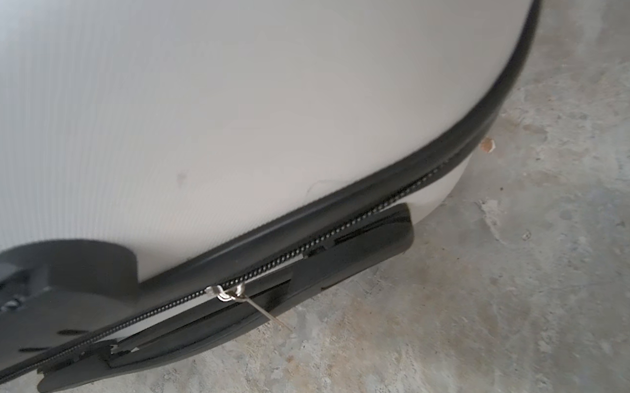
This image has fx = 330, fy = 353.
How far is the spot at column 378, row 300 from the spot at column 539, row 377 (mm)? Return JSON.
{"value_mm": 84}
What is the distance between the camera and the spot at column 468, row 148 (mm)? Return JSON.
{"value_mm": 111}
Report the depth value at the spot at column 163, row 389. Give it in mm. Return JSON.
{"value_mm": 219}
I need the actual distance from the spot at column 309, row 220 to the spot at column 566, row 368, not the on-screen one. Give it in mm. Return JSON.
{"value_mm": 156}
